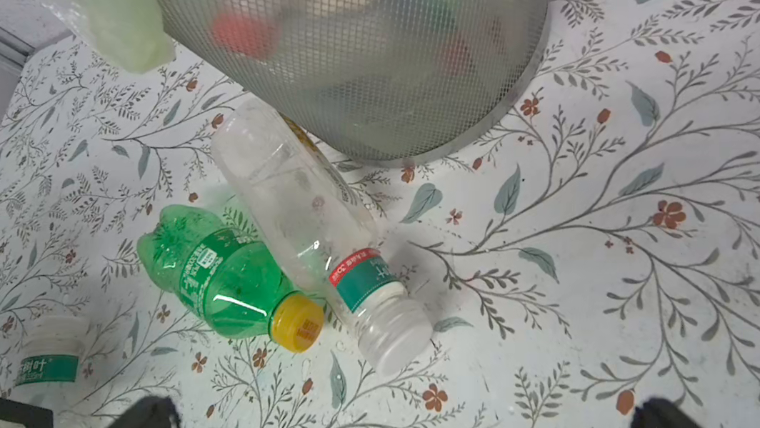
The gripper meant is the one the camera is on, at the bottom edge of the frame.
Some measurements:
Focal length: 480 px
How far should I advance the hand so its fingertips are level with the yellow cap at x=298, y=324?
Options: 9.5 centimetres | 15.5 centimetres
15.5 centimetres
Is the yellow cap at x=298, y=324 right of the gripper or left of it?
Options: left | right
left
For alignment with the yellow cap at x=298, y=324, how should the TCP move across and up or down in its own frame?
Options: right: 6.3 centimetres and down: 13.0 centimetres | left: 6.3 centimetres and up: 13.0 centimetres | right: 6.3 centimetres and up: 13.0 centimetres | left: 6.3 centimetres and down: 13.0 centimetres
left: 6.3 centimetres and down: 13.0 centimetres
